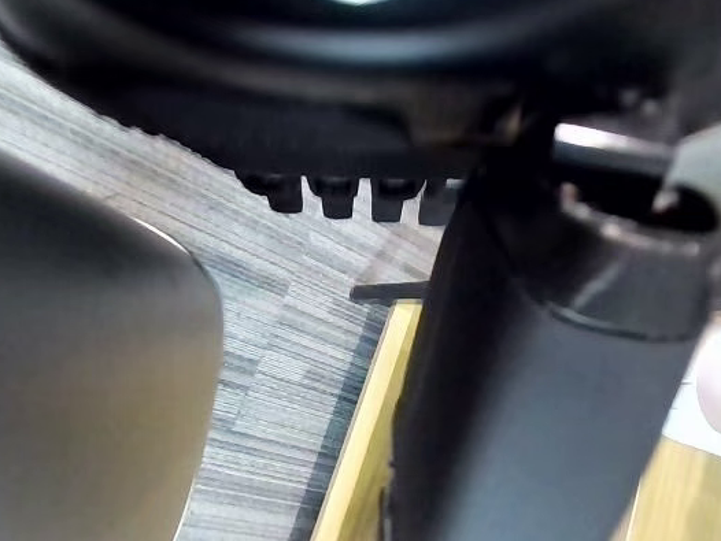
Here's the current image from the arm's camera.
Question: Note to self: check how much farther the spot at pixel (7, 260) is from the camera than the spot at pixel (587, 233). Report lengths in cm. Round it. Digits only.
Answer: 6

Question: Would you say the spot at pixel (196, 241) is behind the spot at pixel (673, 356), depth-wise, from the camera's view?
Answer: yep

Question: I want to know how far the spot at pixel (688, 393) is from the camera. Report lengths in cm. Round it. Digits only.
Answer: 22

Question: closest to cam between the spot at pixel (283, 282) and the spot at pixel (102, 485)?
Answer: spot at pixel (102, 485)

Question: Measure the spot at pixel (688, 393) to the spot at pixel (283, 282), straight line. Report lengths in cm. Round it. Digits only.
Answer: 49

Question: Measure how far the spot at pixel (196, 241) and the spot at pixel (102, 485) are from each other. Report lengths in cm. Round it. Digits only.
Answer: 47

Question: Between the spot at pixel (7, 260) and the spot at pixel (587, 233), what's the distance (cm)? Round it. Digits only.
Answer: 12

